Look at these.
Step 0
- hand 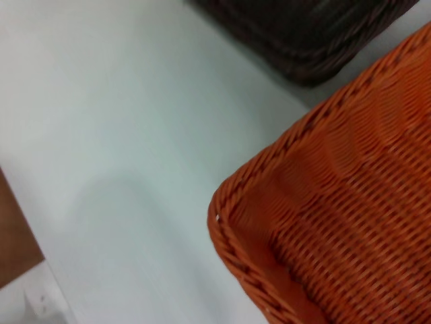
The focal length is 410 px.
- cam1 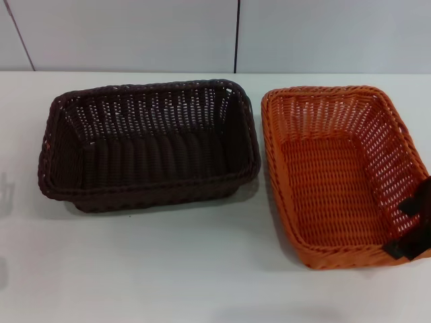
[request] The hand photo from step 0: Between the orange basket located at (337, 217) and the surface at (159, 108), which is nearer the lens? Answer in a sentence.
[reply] Comparing the surface at (159, 108) and the orange basket located at (337, 217), the smaller distance from the camera belongs to the orange basket located at (337, 217).
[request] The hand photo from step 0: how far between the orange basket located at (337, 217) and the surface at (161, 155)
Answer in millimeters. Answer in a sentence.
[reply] The surface at (161, 155) lies at a distance from the orange basket located at (337, 217) of about 161 millimeters.
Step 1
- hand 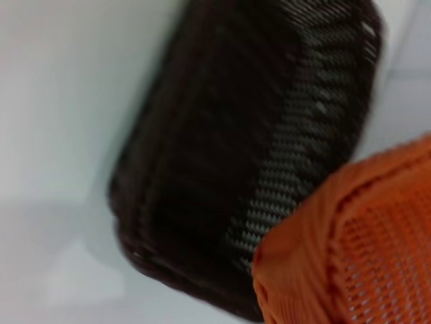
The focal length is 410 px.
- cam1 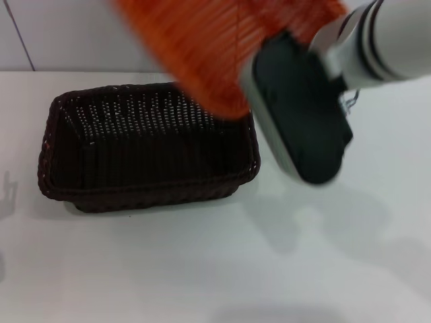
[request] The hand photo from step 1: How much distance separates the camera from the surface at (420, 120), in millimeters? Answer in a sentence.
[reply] Along the camera's viewing axis, the surface at (420, 120) is 482 millimeters out.
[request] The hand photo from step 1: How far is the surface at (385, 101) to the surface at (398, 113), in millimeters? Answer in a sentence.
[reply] The surface at (385, 101) and the surface at (398, 113) sit about 21 millimeters from each other.
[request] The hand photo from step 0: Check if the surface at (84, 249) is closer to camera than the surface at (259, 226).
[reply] No
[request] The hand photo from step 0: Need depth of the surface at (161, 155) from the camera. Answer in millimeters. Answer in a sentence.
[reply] The camera sees the surface at (161, 155) at a depth of 370 millimeters.
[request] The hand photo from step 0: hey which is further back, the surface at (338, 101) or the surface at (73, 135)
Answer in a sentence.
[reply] Comparing how far the surface at (338, 101) and the surface at (73, 135) are from the camera, the farther is the surface at (73, 135).
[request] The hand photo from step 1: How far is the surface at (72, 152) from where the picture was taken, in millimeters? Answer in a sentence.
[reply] The surface at (72, 152) appears at a camera distance of 275 millimeters.
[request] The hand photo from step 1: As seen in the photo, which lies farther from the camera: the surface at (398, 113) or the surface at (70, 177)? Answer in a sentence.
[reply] Between the surface at (398, 113) and the surface at (70, 177), the one lying at greater depth is the surface at (398, 113).
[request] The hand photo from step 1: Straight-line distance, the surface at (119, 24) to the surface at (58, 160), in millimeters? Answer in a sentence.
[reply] Going straight from the surface at (119, 24) to the surface at (58, 160) covers 100 millimeters.
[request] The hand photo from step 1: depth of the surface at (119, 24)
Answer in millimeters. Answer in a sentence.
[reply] In camera coordinates, the surface at (119, 24) has a depth of 280 millimeters.
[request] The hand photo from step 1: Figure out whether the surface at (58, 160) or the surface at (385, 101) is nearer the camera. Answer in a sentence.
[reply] Weighing the surface at (385, 101) against the surface at (58, 160) for camera distance, the nearer is the surface at (58, 160).
